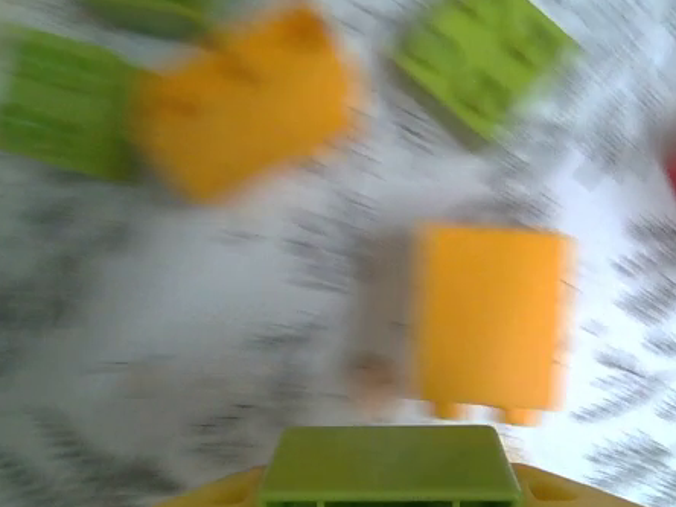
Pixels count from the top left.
[request] From where this photo was taken, how far away is the green brick at pixel (64, 102)? Reply in plain English.
[reply] About 5.7 in from the camera.
[request] I need the width of the green brick at pixel (64, 102). Reply in plain English.
[reply] About 1.1 in, judging by the image.
